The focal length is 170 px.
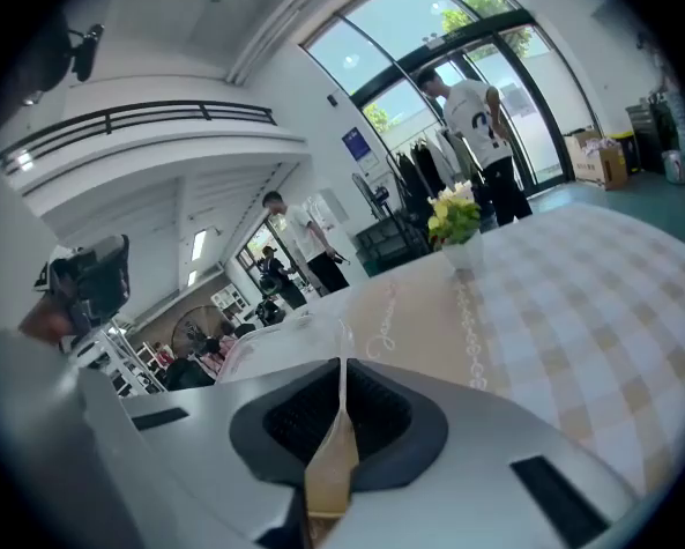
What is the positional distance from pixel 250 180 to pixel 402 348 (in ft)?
12.466

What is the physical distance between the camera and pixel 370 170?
100.46 inches

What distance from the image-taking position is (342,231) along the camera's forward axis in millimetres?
2715

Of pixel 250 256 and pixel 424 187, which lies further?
pixel 250 256

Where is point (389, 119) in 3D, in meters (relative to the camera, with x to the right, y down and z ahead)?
(0.750, -2.496, 2.222)

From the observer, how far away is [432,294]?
359 millimetres

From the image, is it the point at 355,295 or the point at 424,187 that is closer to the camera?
the point at 355,295

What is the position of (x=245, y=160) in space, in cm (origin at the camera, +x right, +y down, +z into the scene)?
(-125.9, -148.4, 187.1)

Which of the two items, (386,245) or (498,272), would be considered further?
(386,245)

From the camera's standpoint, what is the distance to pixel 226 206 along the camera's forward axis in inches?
124.23

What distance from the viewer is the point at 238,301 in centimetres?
644.6

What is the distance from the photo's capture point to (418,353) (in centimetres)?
25.1

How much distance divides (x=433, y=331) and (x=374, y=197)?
197.4 centimetres

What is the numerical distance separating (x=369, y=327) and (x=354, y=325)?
2.30 inches

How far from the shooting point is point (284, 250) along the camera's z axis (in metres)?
4.675

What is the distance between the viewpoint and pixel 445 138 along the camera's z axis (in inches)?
66.47

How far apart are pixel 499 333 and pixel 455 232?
0.674ft

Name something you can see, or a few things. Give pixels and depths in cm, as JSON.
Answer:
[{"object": "flowers", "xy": [454, 219], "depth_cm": 30.9}]
